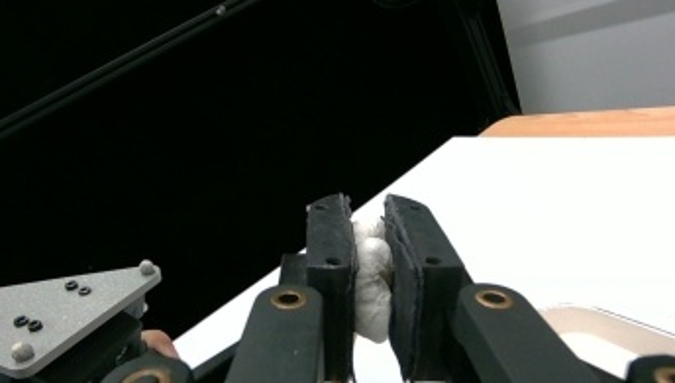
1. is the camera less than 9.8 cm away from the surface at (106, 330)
No
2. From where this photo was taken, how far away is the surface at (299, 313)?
6.6 cm
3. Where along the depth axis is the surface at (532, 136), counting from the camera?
54.5 cm
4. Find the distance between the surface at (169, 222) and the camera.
87.1 cm
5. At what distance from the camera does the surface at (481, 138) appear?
59.5 cm
